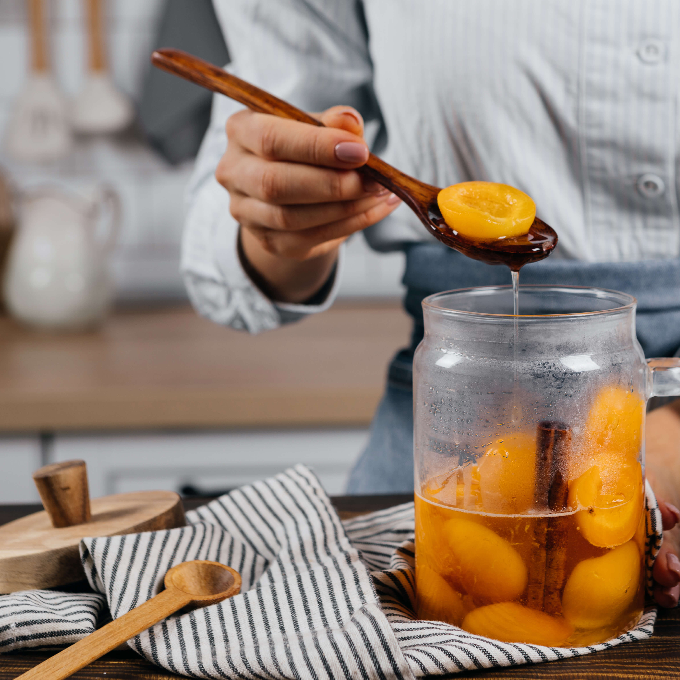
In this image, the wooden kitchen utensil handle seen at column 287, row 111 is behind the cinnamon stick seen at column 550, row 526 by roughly 16 centimeters.
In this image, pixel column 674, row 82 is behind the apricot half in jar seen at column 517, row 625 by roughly 31 centimeters.
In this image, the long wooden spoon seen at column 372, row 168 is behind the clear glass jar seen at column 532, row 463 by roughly 13 centimeters.
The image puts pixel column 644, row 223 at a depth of 96 centimeters.
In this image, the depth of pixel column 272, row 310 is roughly 100 centimeters.
